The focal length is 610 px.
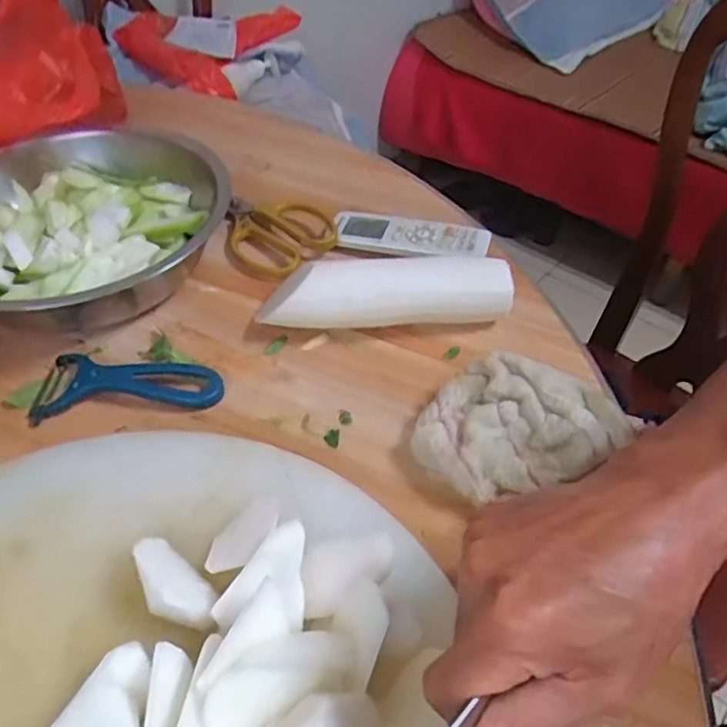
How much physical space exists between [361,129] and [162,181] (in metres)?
0.601

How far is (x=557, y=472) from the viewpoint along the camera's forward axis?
40.6 cm

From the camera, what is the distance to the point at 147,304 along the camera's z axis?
0.540m

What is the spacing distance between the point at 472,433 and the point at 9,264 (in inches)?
15.73

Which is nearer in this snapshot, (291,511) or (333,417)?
(291,511)

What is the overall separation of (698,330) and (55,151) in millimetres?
827

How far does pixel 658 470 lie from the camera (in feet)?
0.855

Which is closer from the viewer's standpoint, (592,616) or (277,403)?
(592,616)

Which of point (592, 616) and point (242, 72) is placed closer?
point (592, 616)

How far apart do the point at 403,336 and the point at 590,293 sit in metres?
1.229

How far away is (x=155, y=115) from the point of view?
74.1 cm

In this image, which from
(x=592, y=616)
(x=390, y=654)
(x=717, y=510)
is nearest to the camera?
(x=592, y=616)

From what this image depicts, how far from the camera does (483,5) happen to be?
5.525 ft

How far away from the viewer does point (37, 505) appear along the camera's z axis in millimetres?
381

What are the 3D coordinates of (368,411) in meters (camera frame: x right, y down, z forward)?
(0.004, 0.038, 0.484)

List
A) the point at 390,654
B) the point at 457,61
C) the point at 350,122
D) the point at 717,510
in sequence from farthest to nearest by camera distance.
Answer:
the point at 457,61 > the point at 350,122 > the point at 390,654 > the point at 717,510

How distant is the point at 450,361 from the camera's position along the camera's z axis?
0.511m

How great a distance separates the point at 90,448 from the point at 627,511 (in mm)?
330

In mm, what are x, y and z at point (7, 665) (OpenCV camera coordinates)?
(-191, 161, 329)

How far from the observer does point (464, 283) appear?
1.669 ft

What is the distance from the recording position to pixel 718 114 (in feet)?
4.197

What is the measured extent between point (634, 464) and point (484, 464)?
0.147 metres

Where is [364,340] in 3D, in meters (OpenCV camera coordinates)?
(0.001, -0.020, 0.532)
